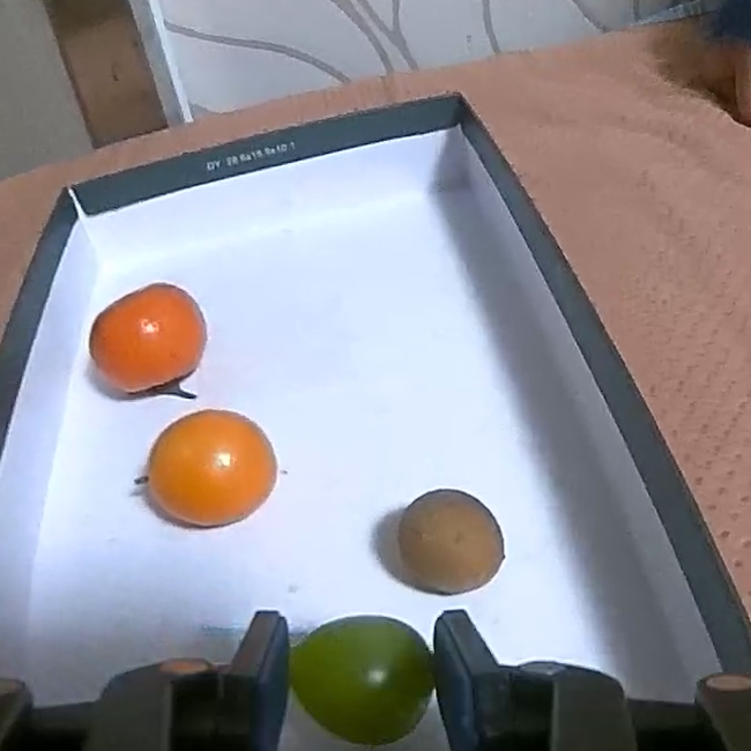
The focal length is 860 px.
**In the wrist camera image, does the green fruit near (357, 673) need to be moved right or left to be at the small orange near (210, 465)?**
left

**width of the small orange near (210, 465) less than 0.08m? True or false?**
True.

**Which is true of the green fruit near (357, 673) compared with the small orange near (210, 465): it is farther from the camera, or it is closer to the camera?**
closer

**Toward the green fruit near (357, 673) in the image: is the small orange near (210, 465) moved up or down?**
down

